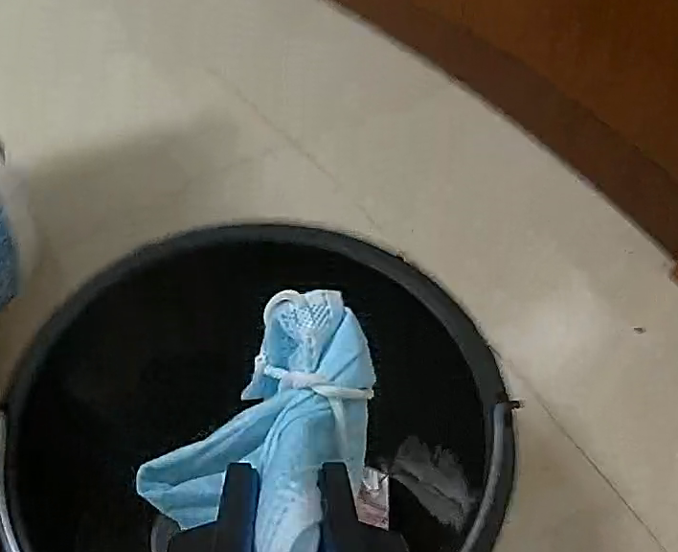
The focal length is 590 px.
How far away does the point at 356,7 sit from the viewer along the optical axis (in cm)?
93.6

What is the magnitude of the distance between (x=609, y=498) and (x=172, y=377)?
0.382m

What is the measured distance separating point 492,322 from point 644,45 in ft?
1.092

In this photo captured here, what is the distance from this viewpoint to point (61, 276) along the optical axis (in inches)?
24.00

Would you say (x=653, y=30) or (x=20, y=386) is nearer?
(x=20, y=386)

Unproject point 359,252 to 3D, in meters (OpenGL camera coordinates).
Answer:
(0.011, 0.012, -0.305)

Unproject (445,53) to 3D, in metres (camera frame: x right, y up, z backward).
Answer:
(0.159, 0.324, -0.805)

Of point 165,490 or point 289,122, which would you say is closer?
point 165,490

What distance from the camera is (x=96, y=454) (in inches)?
12.50

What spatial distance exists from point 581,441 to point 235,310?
13.42 inches

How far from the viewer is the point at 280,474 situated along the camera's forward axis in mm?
104

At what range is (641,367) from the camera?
0.536 m

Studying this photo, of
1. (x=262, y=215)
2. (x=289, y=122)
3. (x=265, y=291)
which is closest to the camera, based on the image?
(x=265, y=291)

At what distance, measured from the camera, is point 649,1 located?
0.481 metres

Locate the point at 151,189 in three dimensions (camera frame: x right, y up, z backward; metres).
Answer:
(-0.228, 0.109, -0.693)

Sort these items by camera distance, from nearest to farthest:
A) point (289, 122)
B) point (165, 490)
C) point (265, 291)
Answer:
point (165, 490) < point (265, 291) < point (289, 122)

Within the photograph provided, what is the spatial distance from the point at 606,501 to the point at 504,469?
299mm

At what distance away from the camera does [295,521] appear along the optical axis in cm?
9.1

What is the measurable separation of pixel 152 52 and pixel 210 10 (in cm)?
17.2

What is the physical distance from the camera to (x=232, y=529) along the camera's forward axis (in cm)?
8.8

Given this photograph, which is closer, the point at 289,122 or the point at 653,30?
the point at 653,30

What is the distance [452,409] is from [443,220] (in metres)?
0.393

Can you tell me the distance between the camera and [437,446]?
31.5cm
